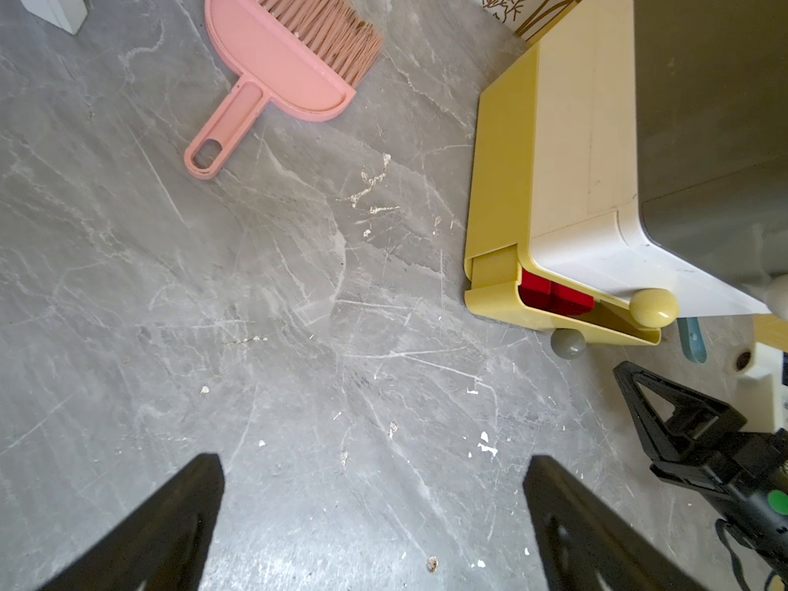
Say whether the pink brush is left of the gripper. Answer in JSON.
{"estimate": true}
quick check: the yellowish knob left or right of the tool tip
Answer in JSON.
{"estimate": "right"}
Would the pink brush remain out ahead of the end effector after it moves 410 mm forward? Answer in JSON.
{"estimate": false}
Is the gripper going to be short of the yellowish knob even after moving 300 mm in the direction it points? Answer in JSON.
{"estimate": false}
